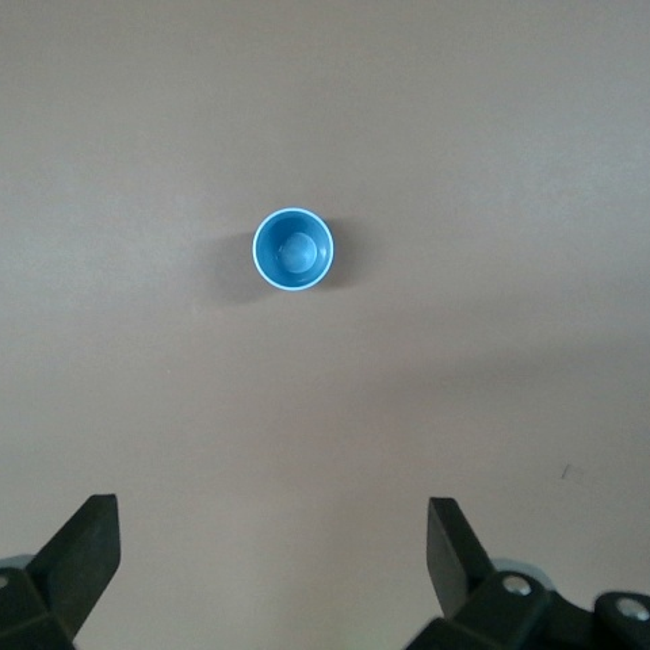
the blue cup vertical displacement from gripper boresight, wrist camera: up 4.6 inches
